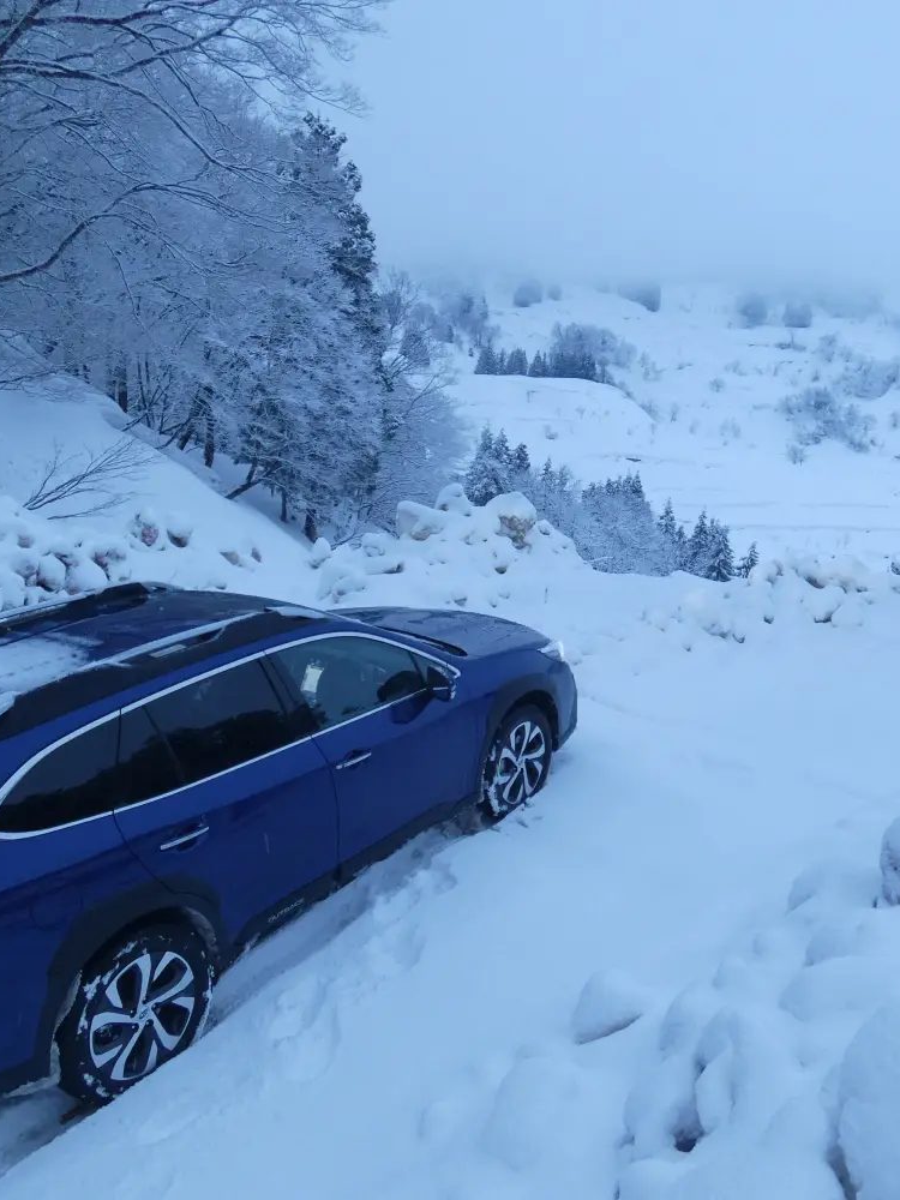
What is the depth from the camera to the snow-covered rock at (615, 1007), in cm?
296.7
